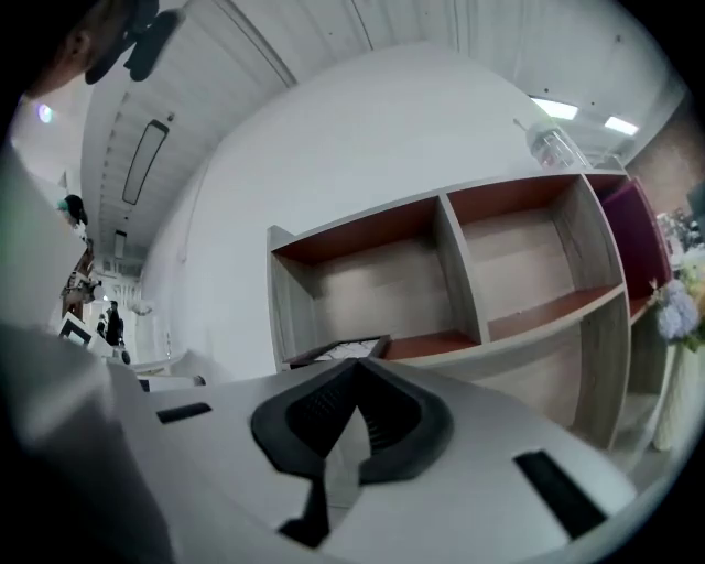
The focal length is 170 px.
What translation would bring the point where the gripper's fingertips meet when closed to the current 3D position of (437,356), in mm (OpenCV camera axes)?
(108, 43, 75)

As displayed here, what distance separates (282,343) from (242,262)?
42.8cm

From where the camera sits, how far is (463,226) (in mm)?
306

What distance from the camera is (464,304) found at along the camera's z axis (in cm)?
21.7

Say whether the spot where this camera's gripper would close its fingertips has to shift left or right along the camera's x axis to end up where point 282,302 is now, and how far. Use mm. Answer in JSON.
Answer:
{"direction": "left", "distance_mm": 133}

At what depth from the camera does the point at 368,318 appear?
1.159 feet

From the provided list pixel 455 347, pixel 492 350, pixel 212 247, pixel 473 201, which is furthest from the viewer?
pixel 212 247

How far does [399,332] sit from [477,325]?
6.79 inches

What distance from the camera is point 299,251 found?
32.9 cm

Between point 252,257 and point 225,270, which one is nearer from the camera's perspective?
point 252,257

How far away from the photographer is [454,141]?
13.64 inches

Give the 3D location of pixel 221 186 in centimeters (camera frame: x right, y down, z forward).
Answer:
(-82.4, -56.4, 78.8)

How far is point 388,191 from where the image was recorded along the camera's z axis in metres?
0.39

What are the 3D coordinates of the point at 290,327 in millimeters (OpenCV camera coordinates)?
(-127, 97, 305)

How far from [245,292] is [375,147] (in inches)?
25.02

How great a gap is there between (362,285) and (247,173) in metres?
0.85

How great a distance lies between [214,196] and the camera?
808 mm

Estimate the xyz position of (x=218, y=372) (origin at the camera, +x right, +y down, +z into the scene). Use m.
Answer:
(-0.575, 0.399, 0.526)

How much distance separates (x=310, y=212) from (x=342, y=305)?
0.29 meters

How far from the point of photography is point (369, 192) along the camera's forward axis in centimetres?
40.6

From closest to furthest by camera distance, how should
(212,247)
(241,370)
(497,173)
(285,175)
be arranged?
(497,173) < (241,370) < (285,175) < (212,247)

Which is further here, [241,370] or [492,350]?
[241,370]

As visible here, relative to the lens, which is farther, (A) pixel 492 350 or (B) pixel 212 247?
(B) pixel 212 247

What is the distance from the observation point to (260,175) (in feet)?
2.04

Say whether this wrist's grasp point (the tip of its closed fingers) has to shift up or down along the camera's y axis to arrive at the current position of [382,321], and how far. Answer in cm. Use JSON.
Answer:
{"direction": "down", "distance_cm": 3.8}

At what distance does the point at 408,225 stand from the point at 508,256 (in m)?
0.22

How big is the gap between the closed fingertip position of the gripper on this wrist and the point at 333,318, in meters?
0.28
